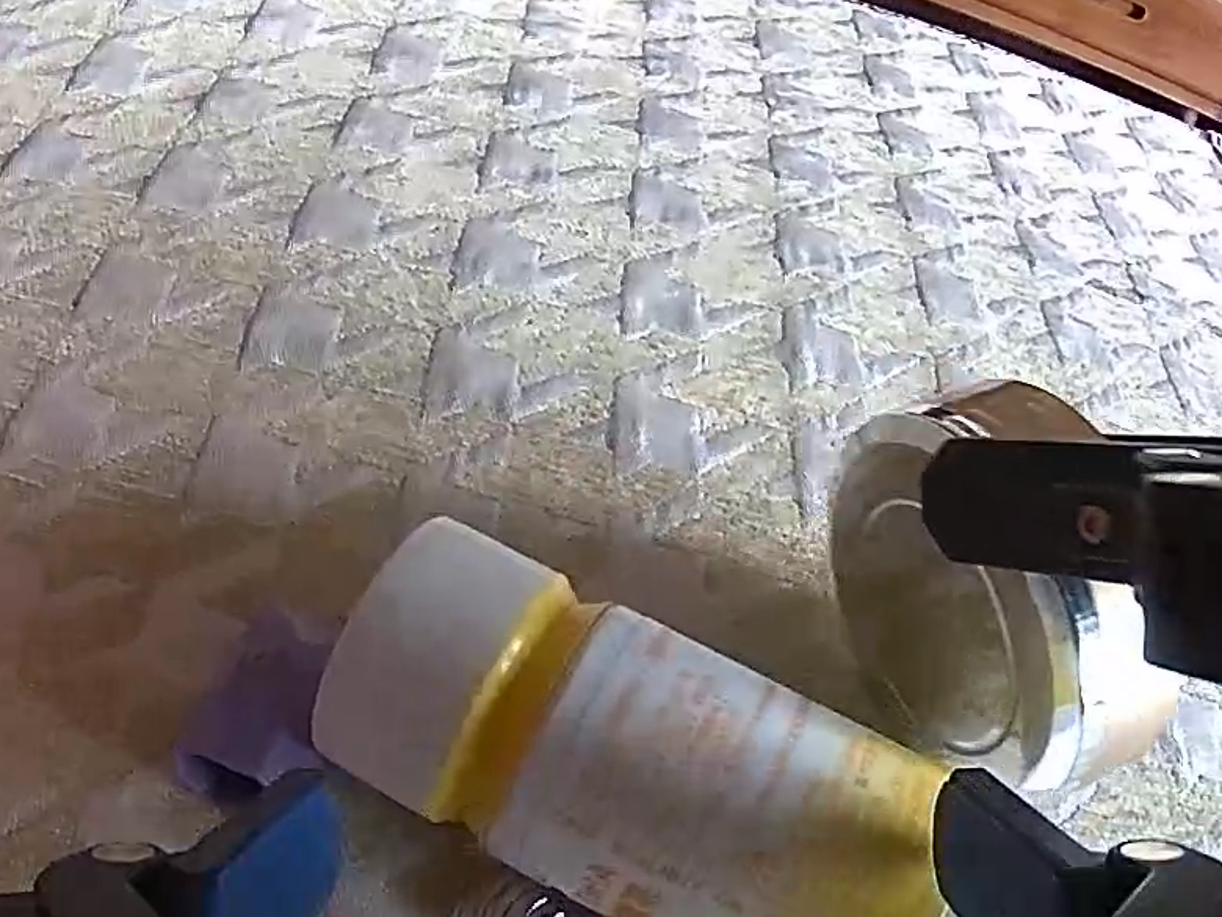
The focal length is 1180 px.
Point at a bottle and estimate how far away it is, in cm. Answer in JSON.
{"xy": [613, 761], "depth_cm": 16.4}
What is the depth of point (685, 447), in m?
0.27
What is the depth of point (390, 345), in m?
0.27
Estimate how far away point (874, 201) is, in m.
0.36
